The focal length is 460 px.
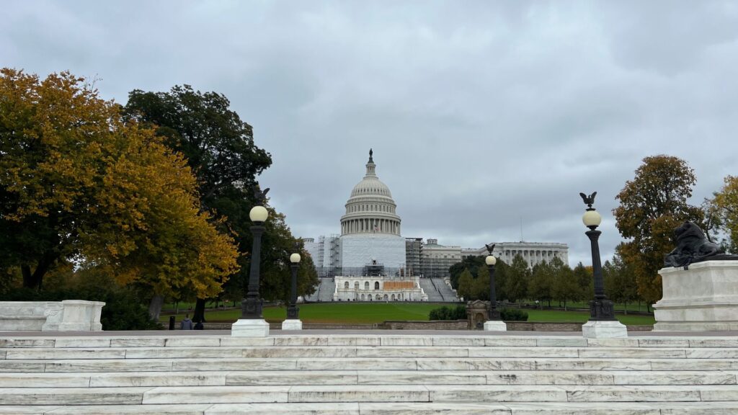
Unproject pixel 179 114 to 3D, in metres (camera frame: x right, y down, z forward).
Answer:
(-13.00, -6.41, 31.39)

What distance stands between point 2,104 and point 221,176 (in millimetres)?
16168

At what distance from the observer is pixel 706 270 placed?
55.7ft

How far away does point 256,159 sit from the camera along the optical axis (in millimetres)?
32750

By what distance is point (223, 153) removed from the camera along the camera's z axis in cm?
3275

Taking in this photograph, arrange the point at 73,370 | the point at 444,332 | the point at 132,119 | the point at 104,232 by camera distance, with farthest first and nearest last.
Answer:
the point at 132,119
the point at 104,232
the point at 444,332
the point at 73,370

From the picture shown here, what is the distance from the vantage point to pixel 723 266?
16641 millimetres

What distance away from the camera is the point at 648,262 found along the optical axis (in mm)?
32594

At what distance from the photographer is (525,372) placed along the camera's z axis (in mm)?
8258

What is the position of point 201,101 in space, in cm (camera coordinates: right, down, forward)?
(-1209, -767, 3297)

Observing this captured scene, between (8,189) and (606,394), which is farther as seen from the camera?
(8,189)

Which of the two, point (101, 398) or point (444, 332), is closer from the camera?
point (101, 398)

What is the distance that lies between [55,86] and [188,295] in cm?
1332

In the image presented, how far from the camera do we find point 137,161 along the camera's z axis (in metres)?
20.1

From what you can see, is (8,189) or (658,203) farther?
(658,203)

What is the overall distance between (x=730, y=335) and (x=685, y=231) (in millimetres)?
6356

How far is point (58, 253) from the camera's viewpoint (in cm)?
1917

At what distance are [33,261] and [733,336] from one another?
79.3ft

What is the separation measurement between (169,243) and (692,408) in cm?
2000

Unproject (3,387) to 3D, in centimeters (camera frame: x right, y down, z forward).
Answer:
(-608, 300, 761)

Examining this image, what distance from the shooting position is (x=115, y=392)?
7145 mm

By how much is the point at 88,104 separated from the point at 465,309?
23.4 m

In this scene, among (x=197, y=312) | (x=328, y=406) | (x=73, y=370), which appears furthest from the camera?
(x=197, y=312)
